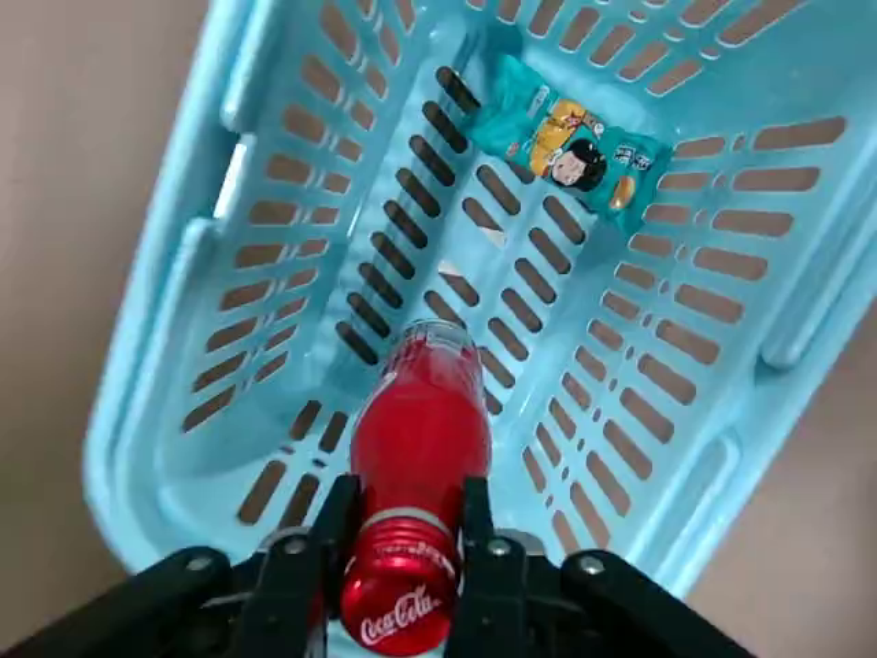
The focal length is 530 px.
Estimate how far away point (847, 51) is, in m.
0.193
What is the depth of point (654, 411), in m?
0.241
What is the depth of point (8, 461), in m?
0.386
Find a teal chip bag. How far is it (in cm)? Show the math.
Position in the image: (610, 167)
Opposite edges: (489, 99), (654, 193)
Size in the image = √((654 − 489)² + (193 − 99)²) = 190 px
Physical size ≈ 11.1 cm
Depth = focal length × physical size / size in the image = 530 × 11.1 / 190 = 31.0 cm
